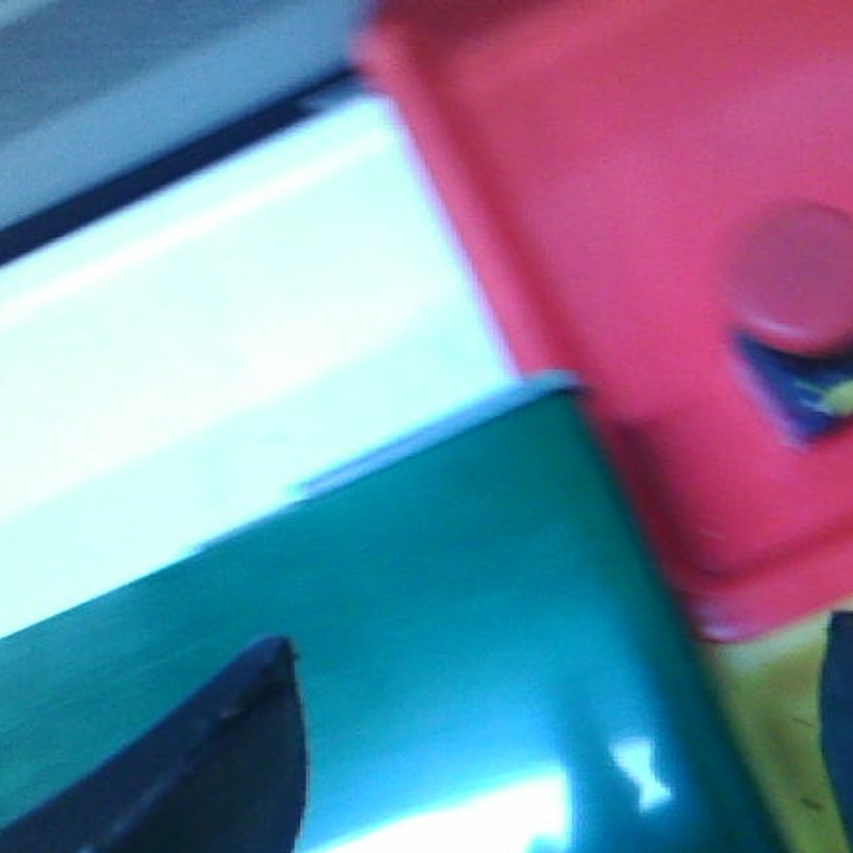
Starting from the middle of the photo, should the arm slide right or left to touch the red button seen at column 811, row 280?
Options: left | right
right
If this image were rotated 180 degrees, which side of the gripper would the red button seen at column 811, row 280 be on, right or left?
Options: left | right
left
Is it true that the part of the red plastic tray seen at column 605, row 139 is anywhere but the left half of the image?
Options: yes | no
yes
